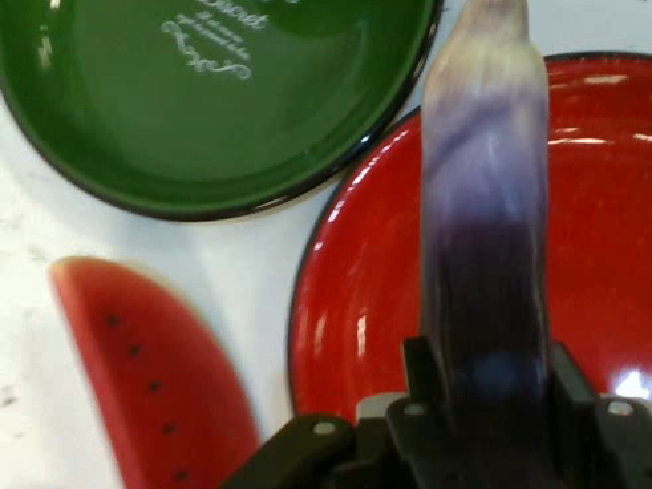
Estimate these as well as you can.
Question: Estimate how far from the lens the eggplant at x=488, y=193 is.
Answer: The eggplant at x=488, y=193 appears at a camera distance of 15.4 centimeters.

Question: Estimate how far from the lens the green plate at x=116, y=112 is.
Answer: The green plate at x=116, y=112 appears at a camera distance of 40.8 centimeters.

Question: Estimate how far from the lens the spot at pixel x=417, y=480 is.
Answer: The spot at pixel x=417, y=480 appears at a camera distance of 11.0 centimeters.

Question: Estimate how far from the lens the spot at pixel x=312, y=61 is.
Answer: The spot at pixel x=312, y=61 appears at a camera distance of 38.9 centimeters.

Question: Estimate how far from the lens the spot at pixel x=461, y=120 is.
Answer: The spot at pixel x=461, y=120 appears at a camera distance of 15.6 centimeters.

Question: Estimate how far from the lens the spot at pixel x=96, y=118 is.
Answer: The spot at pixel x=96, y=118 appears at a camera distance of 40.8 centimeters.

